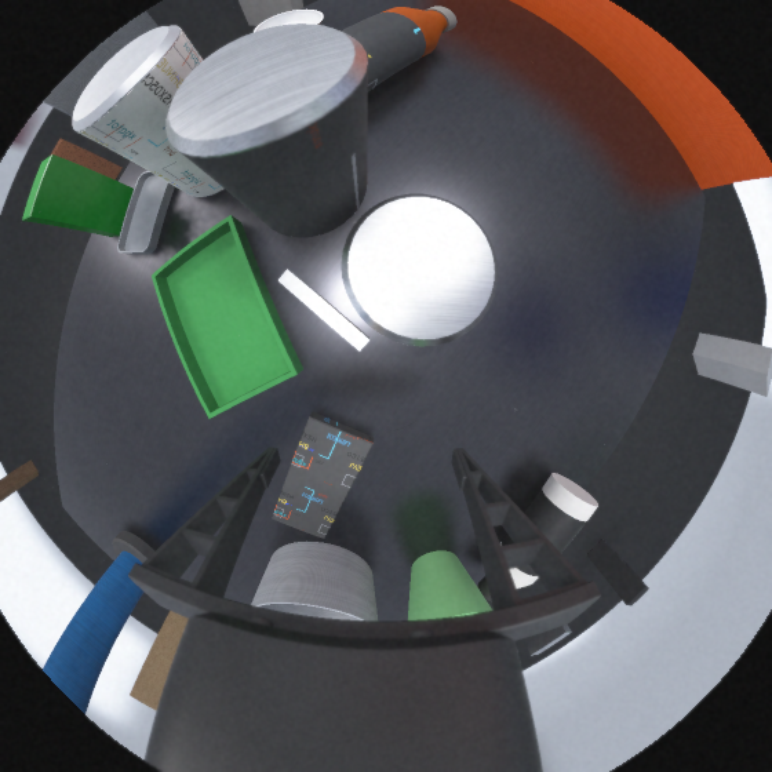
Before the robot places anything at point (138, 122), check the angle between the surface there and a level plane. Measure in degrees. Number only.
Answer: 90
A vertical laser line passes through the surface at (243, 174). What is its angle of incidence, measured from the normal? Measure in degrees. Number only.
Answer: 90
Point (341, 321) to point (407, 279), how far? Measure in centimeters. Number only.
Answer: 4.2
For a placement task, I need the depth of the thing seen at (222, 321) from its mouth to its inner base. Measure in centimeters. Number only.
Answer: 1.3
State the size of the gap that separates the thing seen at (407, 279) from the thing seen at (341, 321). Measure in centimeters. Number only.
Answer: 0.6
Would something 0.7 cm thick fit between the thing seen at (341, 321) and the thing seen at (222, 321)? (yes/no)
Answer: Yes.
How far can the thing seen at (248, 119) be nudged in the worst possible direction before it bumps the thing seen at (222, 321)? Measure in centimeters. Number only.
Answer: 1.4
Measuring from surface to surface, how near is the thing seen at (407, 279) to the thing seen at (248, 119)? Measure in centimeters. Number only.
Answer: 1.2
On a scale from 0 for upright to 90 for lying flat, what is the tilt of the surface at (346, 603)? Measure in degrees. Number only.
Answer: 3
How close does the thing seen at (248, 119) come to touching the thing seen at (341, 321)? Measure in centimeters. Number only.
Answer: 2.4
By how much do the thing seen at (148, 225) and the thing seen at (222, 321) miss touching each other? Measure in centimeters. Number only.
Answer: 2.8
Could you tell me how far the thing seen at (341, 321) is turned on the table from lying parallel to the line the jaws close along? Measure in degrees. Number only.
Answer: 43
